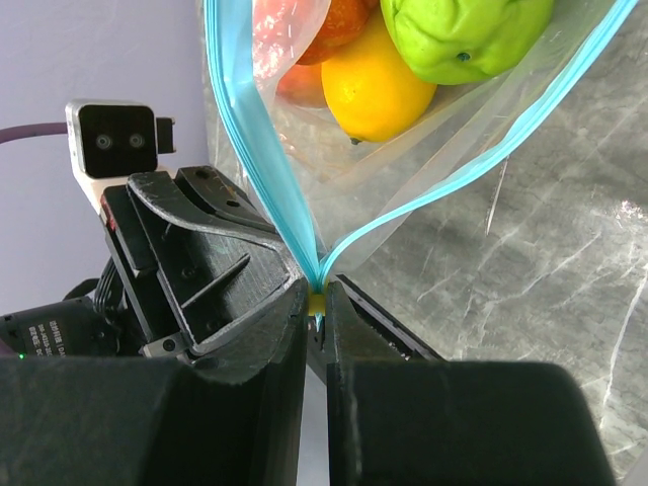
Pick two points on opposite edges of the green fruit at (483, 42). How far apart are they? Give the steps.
True size ≈ 5.6 cm
Edges: (395, 42), (534, 42)
Size in the image = 534 - 395 = 139 px
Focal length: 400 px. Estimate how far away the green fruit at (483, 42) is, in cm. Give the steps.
Distance from the camera = focal length * true size / size in the image = 400 * 5.6 / 139 = 16.1 cm
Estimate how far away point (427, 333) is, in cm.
29.8
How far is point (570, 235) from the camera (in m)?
0.195
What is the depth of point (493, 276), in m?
0.238
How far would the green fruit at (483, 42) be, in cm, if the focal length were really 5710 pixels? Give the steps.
Distance from the camera = focal length * true size / size in the image = 5710 * 5.6 / 139 = 230.0 cm
